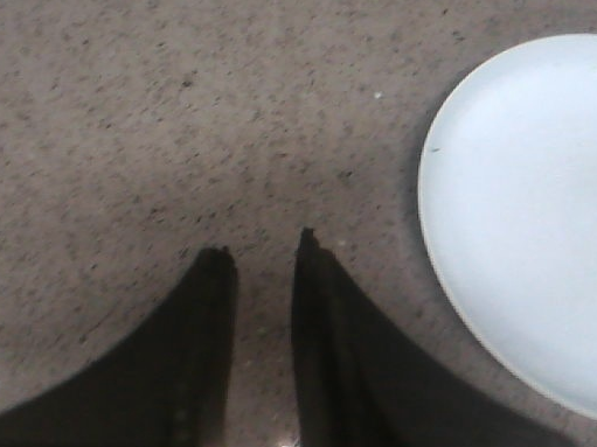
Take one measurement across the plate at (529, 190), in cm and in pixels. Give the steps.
True span ≈ 15.7 cm
Opposite edges: (529, 42), (529, 383)
Span in the image = 383 - 42 = 341 px
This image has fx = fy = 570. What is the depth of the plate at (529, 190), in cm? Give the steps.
Distance = focal length * true span / span in the image = 570 * 15.7 / 341 = 26.2 cm
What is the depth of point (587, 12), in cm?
31.2
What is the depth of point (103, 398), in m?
0.066
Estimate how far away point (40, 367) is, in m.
0.248
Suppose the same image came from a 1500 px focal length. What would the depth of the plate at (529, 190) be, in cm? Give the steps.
Distance = focal length * true span / span in the image = 1500 * 15.7 / 341 = 69.1 cm
